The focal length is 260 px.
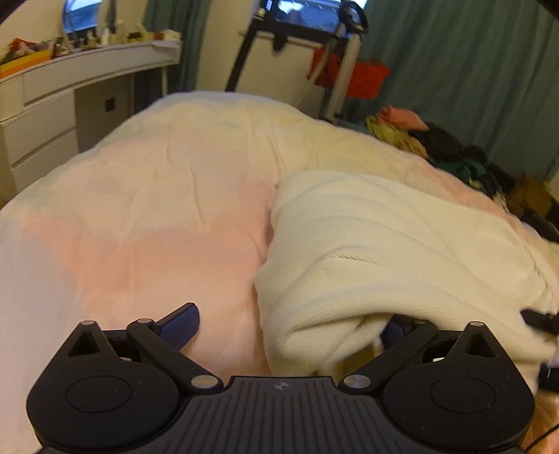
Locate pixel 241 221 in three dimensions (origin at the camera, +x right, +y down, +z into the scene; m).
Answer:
(-0.038, -0.021, 0.241)

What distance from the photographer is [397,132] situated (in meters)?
1.133

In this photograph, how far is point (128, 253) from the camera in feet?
0.595

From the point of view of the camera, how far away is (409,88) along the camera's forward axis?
3.903 ft

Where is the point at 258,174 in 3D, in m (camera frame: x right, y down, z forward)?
(-0.029, -0.083, 0.304)

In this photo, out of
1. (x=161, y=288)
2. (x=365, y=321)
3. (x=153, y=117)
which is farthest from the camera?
(x=153, y=117)

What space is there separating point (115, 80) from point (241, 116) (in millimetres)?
1705

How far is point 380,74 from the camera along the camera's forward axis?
925 millimetres

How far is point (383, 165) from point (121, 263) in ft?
1.512

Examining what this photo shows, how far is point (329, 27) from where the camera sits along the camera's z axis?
48.89 inches

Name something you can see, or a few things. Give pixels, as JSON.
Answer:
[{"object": "cream sweater", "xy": [384, 244]}]

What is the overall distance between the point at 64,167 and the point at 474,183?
4.451 ft

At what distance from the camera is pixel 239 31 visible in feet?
4.249

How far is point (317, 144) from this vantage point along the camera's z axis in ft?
1.453

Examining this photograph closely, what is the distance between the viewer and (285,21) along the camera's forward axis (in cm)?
122.0

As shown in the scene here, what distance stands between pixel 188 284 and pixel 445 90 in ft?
5.456

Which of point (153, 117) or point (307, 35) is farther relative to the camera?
point (307, 35)
